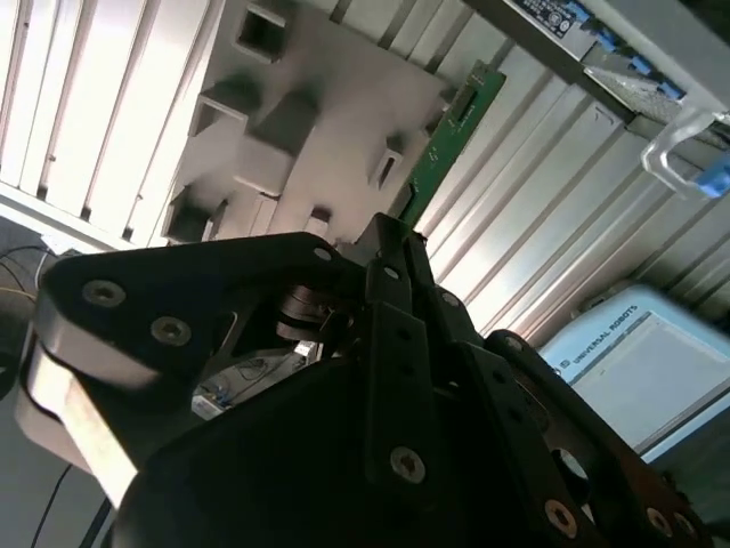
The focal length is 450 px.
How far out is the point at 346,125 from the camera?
0.364m

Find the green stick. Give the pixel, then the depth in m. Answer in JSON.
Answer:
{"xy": [451, 131], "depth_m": 0.162}

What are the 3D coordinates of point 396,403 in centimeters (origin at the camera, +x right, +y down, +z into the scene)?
(0.6, 2.2, 7.6)

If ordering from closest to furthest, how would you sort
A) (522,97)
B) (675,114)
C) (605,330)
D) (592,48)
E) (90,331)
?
(90,331) < (675,114) < (592,48) < (522,97) < (605,330)

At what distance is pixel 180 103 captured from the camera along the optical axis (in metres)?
0.364

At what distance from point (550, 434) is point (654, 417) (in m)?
0.498

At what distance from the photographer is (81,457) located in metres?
0.082

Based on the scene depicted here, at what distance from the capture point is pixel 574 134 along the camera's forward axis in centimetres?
36.9

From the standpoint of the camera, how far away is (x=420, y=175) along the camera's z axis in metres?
0.165

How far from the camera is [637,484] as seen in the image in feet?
0.291

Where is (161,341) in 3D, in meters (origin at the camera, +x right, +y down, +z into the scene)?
(-0.032, 0.011, 0.072)

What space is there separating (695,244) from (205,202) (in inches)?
17.78

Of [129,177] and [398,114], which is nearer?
[398,114]

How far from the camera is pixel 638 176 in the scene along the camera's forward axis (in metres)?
0.386

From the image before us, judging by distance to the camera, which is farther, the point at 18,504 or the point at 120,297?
the point at 18,504

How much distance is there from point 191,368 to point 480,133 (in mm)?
348

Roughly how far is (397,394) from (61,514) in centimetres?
190.0

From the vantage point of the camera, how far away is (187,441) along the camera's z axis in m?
0.062
